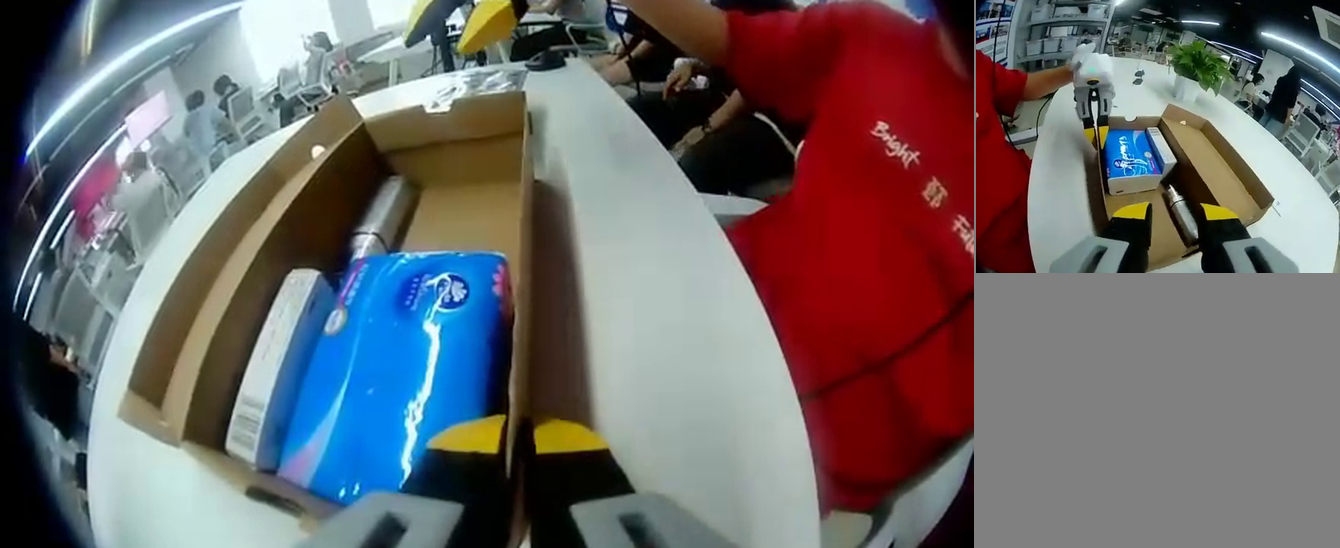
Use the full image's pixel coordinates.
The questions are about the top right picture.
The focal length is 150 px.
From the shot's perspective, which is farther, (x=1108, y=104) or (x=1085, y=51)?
(x=1108, y=104)

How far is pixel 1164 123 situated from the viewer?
1.154ft

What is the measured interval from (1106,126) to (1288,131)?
259.2 cm

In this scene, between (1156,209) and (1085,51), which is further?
(1156,209)

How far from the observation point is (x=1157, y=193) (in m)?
0.290

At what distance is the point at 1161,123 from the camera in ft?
1.189

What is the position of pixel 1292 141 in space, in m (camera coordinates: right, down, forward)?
(2.091, 0.069, 1.620)

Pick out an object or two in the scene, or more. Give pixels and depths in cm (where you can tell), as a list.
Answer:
- red sleeve (1010,86)
- carton (1160,147): 31.3 cm
- box (1214,167): 29.3 cm
- lid (1222,154): 36.5 cm
- potted plant (1198,69): 63.0 cm

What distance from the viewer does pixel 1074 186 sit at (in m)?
0.257

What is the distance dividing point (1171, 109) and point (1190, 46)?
17.31 inches

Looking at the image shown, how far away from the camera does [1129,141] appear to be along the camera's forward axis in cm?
31.4

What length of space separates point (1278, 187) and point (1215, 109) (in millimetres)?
580

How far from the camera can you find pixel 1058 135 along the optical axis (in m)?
0.350

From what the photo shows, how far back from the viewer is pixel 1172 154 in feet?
1.015

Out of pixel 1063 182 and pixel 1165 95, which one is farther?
pixel 1165 95

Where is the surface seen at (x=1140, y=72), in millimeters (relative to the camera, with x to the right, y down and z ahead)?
(-133, -474, 1025)

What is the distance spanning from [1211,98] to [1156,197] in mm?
892

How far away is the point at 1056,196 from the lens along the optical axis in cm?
22.3
